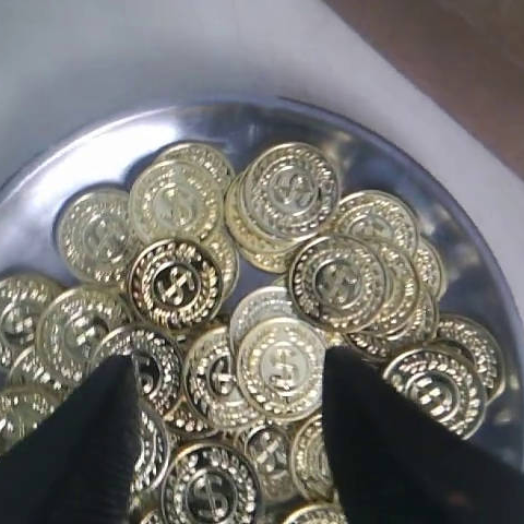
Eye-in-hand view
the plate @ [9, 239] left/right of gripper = left
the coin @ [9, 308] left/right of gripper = left
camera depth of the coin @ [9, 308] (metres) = 0.192
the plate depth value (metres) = 0.193
